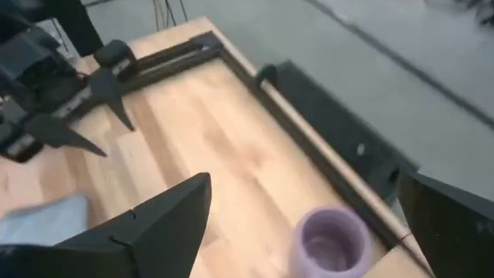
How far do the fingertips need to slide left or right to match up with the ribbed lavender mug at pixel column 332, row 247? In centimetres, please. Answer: Just about 6.5 centimetres to the right.
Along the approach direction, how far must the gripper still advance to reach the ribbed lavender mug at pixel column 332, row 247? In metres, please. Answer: Approximately 0.217 metres.
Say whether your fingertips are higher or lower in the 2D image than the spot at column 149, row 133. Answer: In the 2D image, the fingertips appear lower than the spot at column 149, row 133.
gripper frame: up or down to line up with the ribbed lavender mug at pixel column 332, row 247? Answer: Shift down.
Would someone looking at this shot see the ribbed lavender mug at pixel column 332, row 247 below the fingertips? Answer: Yes.
